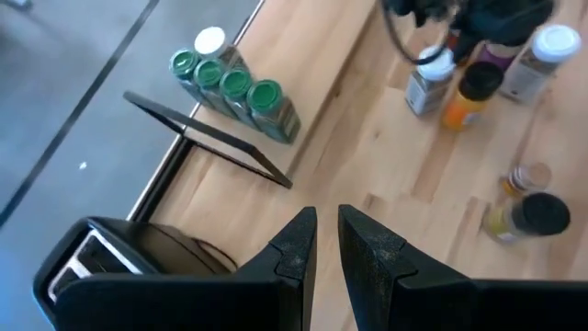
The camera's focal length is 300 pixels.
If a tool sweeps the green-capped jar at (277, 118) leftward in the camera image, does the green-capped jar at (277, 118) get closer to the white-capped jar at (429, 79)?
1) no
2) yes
1

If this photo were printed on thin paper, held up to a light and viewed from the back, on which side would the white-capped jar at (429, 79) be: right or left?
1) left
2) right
1

